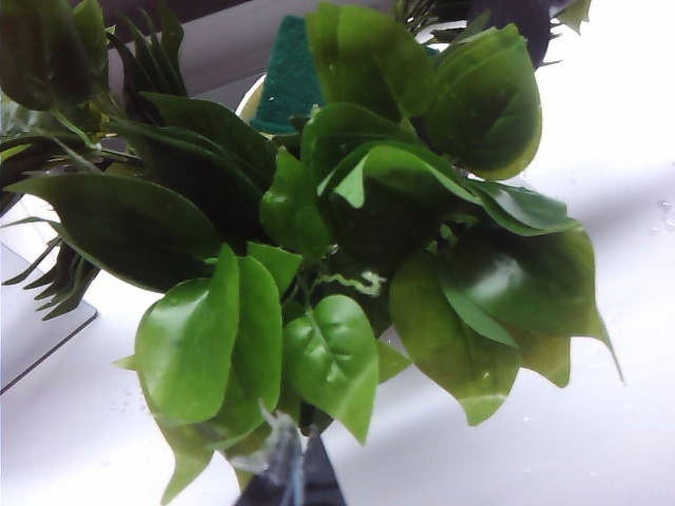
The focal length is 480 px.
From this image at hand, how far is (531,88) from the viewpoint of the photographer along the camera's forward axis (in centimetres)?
17.1

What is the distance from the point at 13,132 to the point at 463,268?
0.719 ft

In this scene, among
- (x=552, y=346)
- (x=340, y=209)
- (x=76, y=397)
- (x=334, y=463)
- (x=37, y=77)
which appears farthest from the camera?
(x=76, y=397)

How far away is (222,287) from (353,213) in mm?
50

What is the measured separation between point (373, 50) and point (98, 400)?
1.171ft

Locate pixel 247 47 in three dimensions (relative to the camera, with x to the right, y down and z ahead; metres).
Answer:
(-0.107, -0.224, 0.520)

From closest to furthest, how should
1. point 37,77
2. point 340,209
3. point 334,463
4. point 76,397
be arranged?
point 340,209 < point 37,77 < point 334,463 < point 76,397

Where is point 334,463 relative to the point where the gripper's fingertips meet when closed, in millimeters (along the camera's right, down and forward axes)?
(1, 111, 247)

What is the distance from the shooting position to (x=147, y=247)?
6.73 inches

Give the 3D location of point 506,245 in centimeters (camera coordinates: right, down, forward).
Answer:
(6.1, -0.3, 18.1)

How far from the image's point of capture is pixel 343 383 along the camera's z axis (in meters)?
0.147

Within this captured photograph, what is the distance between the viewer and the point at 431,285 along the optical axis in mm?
184

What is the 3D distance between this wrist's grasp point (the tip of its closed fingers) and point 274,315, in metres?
0.060

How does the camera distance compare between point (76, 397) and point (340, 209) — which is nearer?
point (340, 209)

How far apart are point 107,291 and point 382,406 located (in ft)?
0.858

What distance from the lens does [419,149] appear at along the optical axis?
15.2 centimetres

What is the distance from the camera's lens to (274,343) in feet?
0.486

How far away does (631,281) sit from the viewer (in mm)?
373

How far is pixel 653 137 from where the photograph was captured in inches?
16.83

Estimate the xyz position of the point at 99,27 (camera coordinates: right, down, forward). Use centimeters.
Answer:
(-12.7, -11.7, 24.7)

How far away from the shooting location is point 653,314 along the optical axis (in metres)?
0.360

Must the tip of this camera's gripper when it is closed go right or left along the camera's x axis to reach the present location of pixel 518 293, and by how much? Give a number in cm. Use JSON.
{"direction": "right", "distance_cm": 7.2}

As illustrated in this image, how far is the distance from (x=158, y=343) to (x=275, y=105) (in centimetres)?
18.4

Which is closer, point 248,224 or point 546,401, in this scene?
point 248,224

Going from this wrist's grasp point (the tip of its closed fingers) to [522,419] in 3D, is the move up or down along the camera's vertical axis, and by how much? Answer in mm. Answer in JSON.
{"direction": "down", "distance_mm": 79}

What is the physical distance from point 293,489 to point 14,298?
44.9 cm

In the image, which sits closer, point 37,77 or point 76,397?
point 37,77
